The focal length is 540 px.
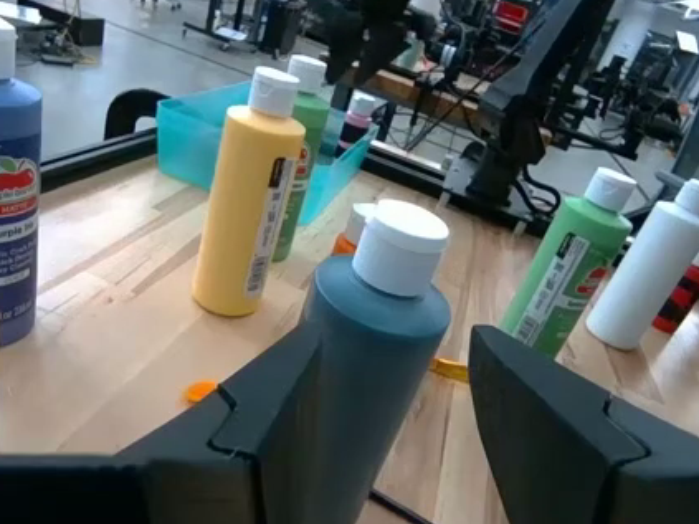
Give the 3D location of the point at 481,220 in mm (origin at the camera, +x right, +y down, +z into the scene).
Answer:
(192, -60, 778)

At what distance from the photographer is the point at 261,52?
169.39 inches

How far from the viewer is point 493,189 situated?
31.08 inches

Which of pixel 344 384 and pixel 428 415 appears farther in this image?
pixel 428 415

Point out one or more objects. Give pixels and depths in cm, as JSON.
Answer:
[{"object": "upright grey-blue bottle", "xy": [380, 342], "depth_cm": 16.9}]

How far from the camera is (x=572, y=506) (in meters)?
0.07

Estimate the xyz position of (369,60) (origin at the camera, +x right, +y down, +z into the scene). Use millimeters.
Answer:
(20, -204, 541)

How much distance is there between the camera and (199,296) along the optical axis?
0.39 m

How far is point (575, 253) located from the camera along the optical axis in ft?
1.21

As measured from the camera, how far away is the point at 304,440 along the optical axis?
88mm

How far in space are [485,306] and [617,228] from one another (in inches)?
7.98

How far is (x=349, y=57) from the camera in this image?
1.734 feet

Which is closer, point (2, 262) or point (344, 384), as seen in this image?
point (344, 384)

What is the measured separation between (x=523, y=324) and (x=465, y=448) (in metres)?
0.12

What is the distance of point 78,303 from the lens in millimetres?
360

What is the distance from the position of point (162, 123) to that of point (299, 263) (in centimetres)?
21.7

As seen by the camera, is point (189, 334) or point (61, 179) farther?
point (61, 179)

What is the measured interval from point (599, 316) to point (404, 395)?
435 mm
